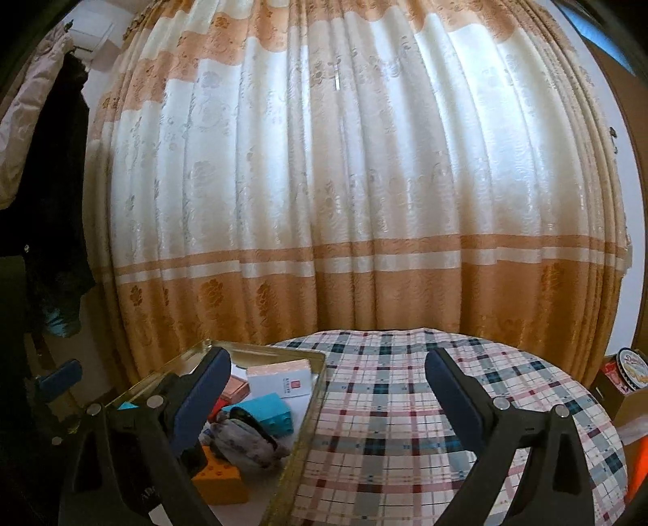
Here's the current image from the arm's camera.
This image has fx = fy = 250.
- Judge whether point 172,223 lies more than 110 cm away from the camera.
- nope
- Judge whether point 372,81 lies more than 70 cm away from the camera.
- nope
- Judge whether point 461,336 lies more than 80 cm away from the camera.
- nope
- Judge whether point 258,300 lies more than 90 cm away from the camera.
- nope
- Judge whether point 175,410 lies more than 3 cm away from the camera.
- yep
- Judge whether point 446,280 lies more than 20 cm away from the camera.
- yep
